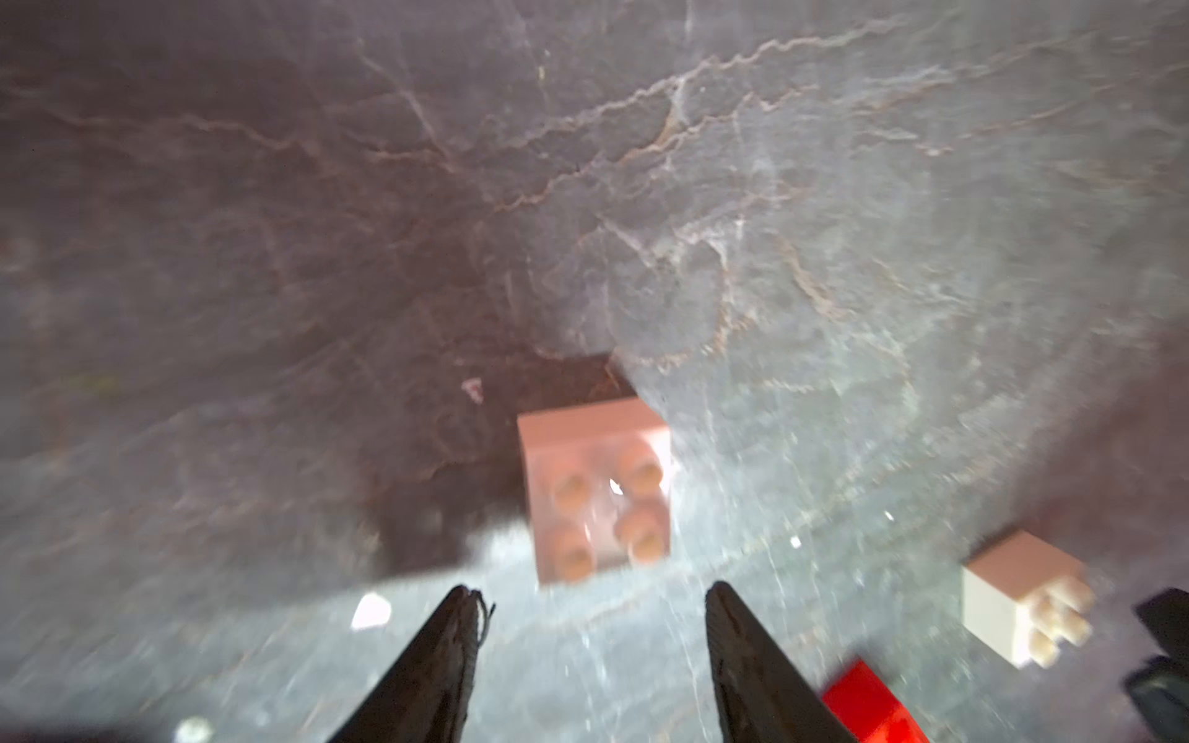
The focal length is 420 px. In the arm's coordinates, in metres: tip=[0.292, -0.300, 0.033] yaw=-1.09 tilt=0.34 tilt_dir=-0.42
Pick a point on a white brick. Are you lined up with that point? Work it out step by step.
White brick: at (595, 490)
Going straight down, the gripper lands at: (570, 547)
Gap right in the picture ≈ 0.002 m
Gap up in the picture ≈ 0.027 m
Picture right, in the arm's axes = (cos(yaw), sin(yaw)) = (cos(-1.09), sin(-1.09)) = (0.462, -0.887)
Picture up, in the arm's axes = (-sin(yaw), cos(yaw)) = (0.887, 0.462)
Move = gap right * picture right + gap up * picture up = 0.002 * (0.462, -0.887) + 0.027 * (0.887, 0.462) = (0.025, 0.011) m
New position = tip + move = (0.292, -0.300) + (0.025, 0.011) = (0.317, -0.289) m
Distance to move = sqrt(0.025^2 + 0.011^2) = 0.027 m
Lined up (within 0.02 m)? 0.027 >= 0.02, so no
